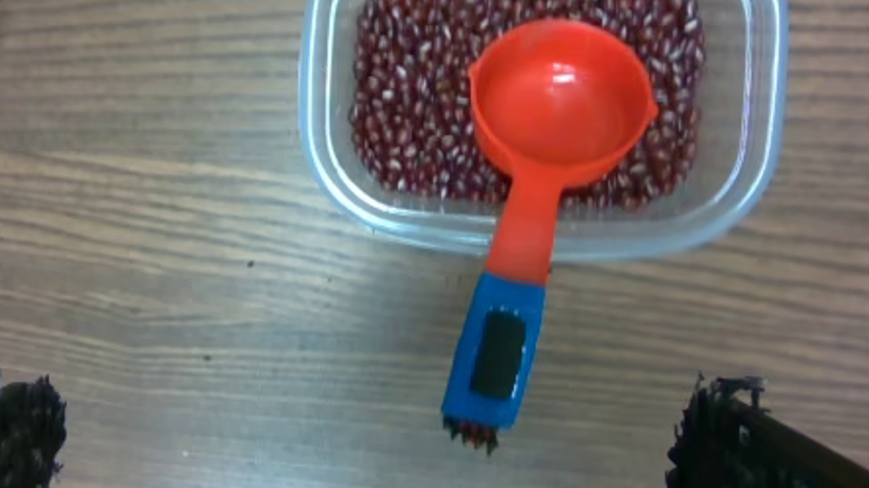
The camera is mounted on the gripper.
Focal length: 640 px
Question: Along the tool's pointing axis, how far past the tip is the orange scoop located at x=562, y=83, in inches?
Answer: approximately 6.9 in

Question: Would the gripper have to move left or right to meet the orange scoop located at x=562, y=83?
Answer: right

